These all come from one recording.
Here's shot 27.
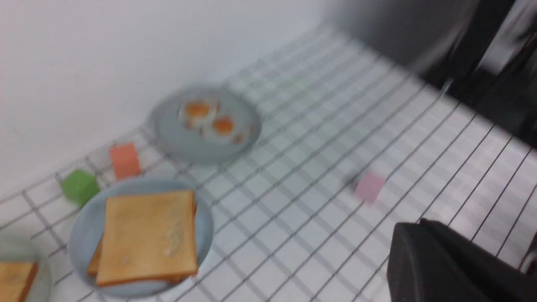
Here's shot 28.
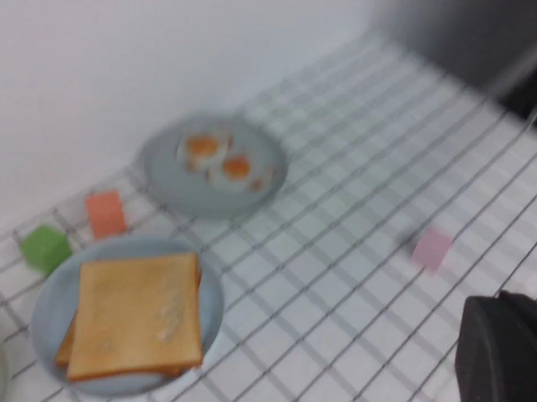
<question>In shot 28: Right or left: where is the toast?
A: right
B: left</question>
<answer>B: left</answer>
